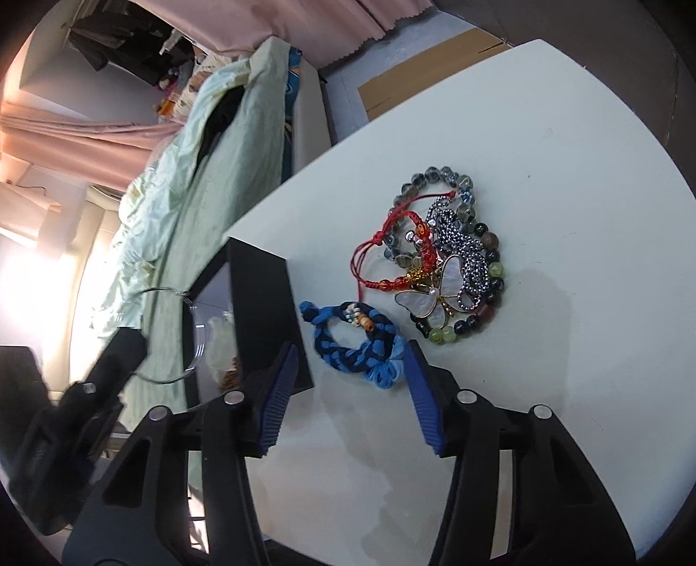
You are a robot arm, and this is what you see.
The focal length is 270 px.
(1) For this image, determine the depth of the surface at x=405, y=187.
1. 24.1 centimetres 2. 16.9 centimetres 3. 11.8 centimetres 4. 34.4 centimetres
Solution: 2
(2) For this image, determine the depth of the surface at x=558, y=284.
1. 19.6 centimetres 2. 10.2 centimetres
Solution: 2
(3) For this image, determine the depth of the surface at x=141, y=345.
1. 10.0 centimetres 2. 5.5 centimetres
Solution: 1
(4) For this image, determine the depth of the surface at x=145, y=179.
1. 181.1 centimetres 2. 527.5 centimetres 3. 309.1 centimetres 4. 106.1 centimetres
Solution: 4
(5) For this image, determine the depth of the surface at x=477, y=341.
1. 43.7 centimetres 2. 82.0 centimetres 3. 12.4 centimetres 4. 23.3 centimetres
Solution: 3
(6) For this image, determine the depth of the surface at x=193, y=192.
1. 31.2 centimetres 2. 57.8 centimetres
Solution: 2
